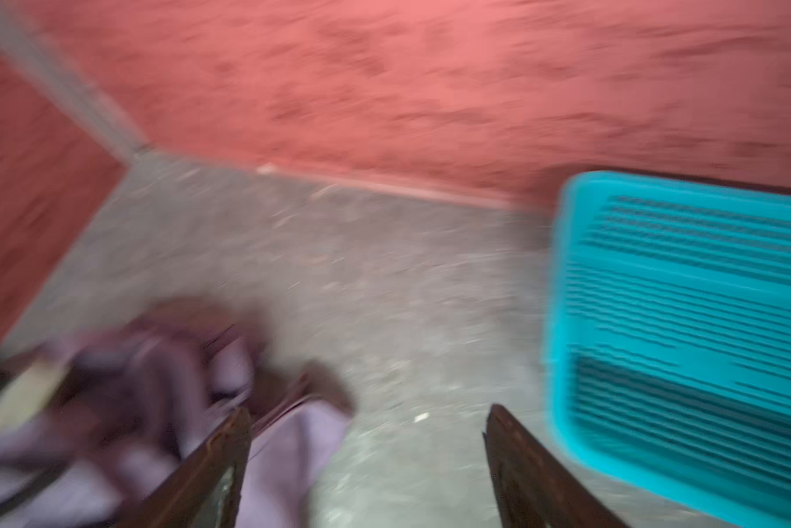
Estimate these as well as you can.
Q: Suppose someone pokes the trousers at x=130, y=412 so it slides left in the picture; does it go away from the centre or toward the centre of the frame?
A: away from the centre
Q: If the robot kept only the left half of the image, would the part of the trousers at x=130, y=412 still be visible?
A: yes
